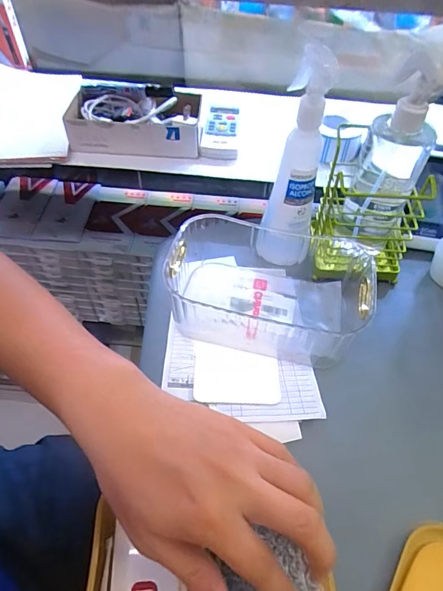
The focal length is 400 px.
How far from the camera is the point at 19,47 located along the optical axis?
68.3 centimetres

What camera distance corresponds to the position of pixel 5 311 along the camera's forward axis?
11.65 inches

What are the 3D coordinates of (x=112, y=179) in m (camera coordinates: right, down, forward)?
(-0.243, -0.257, 0.901)

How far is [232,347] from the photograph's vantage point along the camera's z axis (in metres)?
0.438

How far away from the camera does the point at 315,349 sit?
427 millimetres

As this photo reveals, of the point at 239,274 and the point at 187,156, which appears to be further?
the point at 187,156

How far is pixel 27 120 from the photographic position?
764 mm

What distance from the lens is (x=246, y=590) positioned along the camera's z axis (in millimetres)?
254

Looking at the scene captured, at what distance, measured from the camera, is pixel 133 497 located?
0.744 ft

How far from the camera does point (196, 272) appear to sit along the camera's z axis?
19.64 inches

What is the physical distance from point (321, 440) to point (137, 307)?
2.018 feet

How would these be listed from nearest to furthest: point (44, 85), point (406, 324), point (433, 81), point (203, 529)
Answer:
point (203, 529), point (433, 81), point (406, 324), point (44, 85)

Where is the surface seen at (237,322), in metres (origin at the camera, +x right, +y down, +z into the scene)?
(0.018, 0.030, 0.449)

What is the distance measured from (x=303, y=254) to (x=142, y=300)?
478mm

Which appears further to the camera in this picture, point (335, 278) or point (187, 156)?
point (187, 156)

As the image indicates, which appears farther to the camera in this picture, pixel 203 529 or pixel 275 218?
pixel 275 218

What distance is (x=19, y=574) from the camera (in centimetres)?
37.5

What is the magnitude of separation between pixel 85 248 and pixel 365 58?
648 millimetres

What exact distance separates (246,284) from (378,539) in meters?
0.288

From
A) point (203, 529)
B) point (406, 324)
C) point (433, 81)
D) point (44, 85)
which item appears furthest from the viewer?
point (44, 85)

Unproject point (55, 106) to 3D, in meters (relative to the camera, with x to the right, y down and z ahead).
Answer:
(-0.305, -0.346, 0.748)

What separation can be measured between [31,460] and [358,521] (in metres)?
0.358

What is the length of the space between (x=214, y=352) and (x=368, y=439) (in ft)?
0.575
